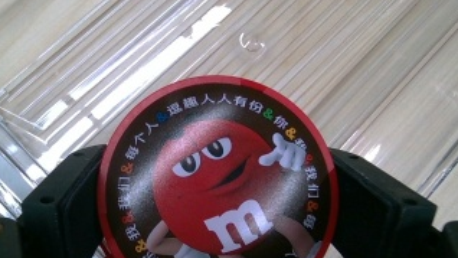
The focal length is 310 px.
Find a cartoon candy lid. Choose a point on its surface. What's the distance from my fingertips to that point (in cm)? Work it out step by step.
Where the fingertips would meet: at (218, 185), depth ≈ 11.2 cm
Cartoon candy lid: at (218, 193), depth ≈ 7.7 cm
Forward = object depth - fingertip depth = 7.7 - 11.2 = -3.5 cm
Right of the fingertips ≈ -0.3 cm
Down from the fingertips ≈ 0.0 cm
Total distance = sqrt(forward^2 + right^2 + down^2) = sqrt((-3.5)^2 + (-0.3)^2 + 0.0^2) = 3.5 cm
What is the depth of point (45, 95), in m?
0.165
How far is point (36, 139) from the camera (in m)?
0.161
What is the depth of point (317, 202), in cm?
7.9
